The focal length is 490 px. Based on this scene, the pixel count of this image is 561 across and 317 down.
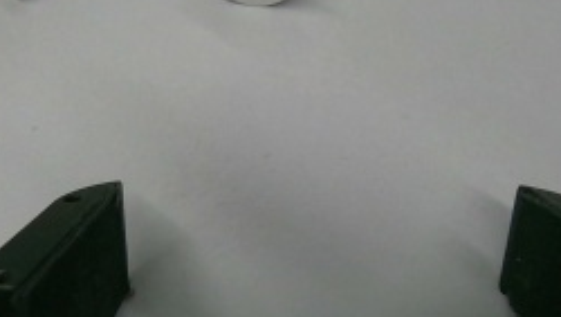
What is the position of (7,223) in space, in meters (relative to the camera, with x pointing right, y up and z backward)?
(-0.055, -0.013, -0.096)

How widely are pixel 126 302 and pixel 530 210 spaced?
7.3 cm

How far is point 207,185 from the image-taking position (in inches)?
4.02

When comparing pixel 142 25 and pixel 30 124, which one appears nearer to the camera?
pixel 30 124

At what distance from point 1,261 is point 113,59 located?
0.08 metres

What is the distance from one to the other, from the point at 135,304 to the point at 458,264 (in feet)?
0.21

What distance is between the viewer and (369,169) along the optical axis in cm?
11.4

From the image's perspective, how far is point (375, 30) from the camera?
13.7cm

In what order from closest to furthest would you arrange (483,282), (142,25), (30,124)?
(483,282), (30,124), (142,25)

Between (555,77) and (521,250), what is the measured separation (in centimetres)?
6.6

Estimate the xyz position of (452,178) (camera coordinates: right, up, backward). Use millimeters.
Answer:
(38, -5, -108)

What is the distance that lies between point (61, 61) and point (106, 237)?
70 millimetres

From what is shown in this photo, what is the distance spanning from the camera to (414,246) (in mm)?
104

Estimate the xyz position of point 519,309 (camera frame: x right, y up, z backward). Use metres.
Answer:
(0.042, -0.027, -0.086)

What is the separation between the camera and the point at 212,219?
10.7 centimetres

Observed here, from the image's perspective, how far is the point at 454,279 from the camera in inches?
3.72

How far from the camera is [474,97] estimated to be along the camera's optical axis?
0.13 metres

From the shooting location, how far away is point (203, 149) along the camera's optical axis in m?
0.11

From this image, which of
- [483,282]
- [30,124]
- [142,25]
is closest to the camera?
[483,282]

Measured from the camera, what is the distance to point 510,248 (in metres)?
0.09

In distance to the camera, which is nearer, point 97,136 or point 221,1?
point 97,136

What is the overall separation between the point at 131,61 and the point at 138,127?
0.03 m

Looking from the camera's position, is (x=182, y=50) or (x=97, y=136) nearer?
(x=97, y=136)
